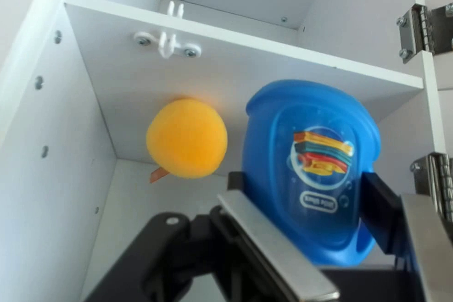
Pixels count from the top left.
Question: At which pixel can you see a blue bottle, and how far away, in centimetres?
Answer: column 313, row 160, 14.4 centimeters

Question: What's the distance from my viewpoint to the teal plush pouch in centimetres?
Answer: no teal plush pouch in view

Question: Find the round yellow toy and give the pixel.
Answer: column 187, row 137

